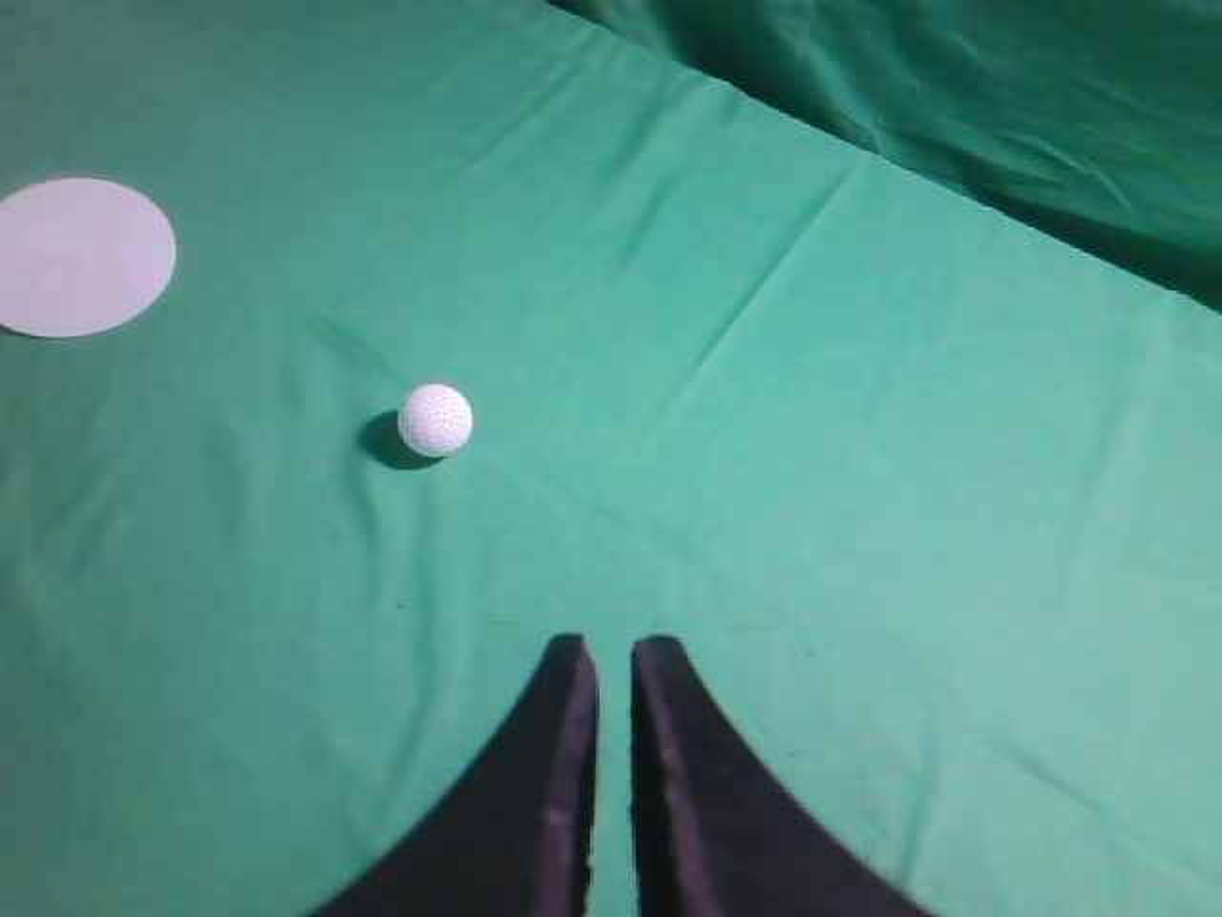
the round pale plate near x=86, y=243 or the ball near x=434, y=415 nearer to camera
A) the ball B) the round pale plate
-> A)
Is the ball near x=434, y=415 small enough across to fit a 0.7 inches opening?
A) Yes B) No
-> B)
